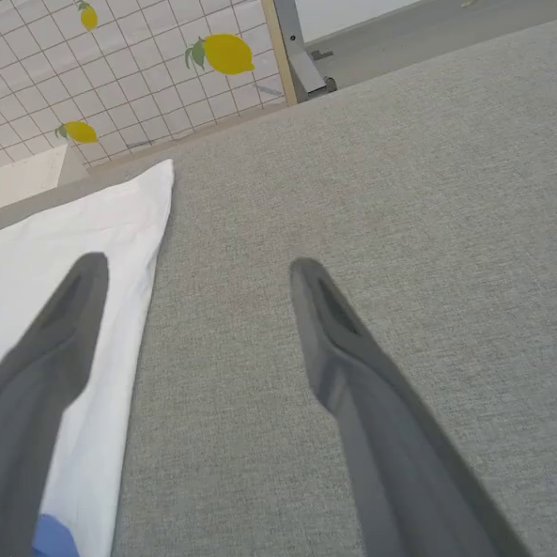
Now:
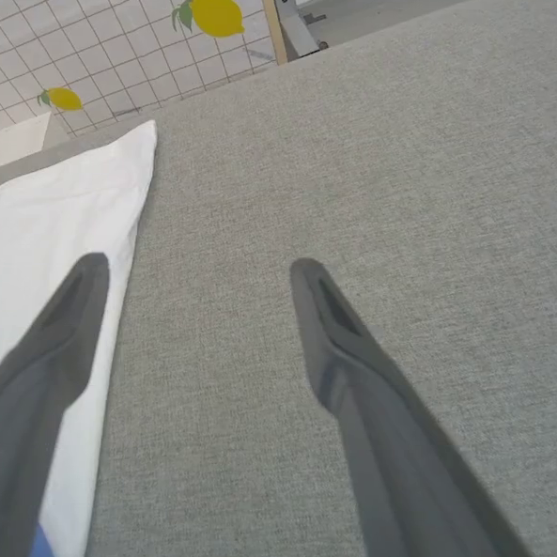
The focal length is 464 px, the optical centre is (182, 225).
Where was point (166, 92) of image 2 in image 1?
[179, 126]
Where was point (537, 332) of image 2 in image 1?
[529, 362]
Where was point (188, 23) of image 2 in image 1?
[200, 61]
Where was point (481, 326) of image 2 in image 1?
[477, 357]
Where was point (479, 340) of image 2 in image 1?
[475, 370]
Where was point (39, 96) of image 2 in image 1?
[57, 129]
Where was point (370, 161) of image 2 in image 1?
[374, 201]
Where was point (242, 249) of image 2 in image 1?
[255, 282]
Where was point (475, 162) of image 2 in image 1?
[471, 203]
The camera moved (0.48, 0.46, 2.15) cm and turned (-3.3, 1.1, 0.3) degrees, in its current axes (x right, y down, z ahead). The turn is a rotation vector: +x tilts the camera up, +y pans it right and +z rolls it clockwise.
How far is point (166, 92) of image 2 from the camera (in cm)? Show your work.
In image 1: (179, 126)
Lens distortion: small
Corrected for the turn = (179, 126) rotated by (3.3, -1.1, -0.3) degrees = (169, 98)
Parallax in y = 98 − 92 = 6 px, too small to triangulate
Depth ≈ 91.9 cm
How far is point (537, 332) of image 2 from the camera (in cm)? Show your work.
In image 1: (529, 362)
Lens distortion: too large to triangulate
Depth ≈ 17.9 cm
